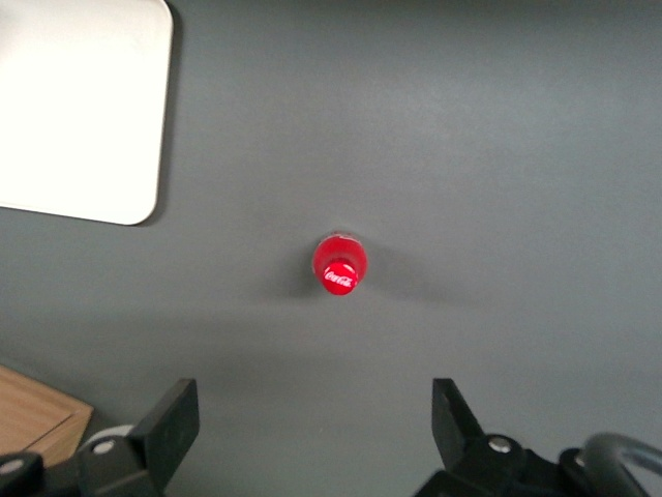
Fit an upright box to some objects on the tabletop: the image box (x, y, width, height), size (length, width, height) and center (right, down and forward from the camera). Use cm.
red coca-cola bottle: [312, 232, 56, 64]; [4.8, 4.5, 15.0]; [1.0, 0.7, 40.6] cm

